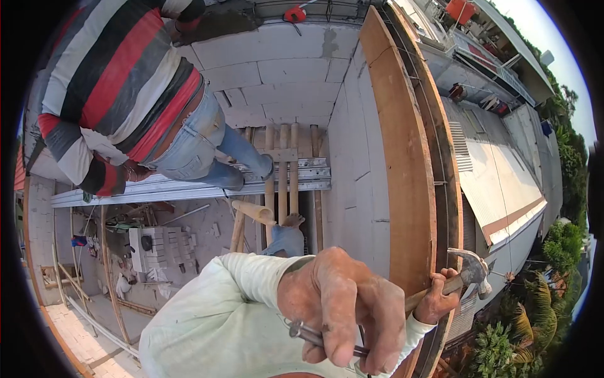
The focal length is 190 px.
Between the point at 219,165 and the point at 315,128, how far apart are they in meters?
0.881

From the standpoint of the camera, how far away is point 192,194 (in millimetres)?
1455

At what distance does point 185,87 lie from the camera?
0.431 m

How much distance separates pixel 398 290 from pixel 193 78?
0.673 meters

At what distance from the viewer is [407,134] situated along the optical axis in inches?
15.83

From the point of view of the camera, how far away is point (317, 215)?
1.495 m

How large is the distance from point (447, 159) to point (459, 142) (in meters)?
5.211

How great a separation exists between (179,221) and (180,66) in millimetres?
3270

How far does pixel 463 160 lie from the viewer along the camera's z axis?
13.261ft

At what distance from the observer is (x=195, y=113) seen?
1.650 feet

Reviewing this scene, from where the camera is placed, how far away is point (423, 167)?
1.145ft

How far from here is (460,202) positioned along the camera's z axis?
13.41 inches

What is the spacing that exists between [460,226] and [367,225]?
40.9cm

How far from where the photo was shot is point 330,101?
1.198 meters

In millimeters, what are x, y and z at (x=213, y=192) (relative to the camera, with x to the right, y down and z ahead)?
(-765, 27, 1429)

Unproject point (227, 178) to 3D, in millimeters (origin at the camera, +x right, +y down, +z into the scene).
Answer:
(-511, -67, 1149)

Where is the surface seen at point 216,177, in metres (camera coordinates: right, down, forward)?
(-0.539, -0.070, 1.041)

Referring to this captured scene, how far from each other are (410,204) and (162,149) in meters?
0.699
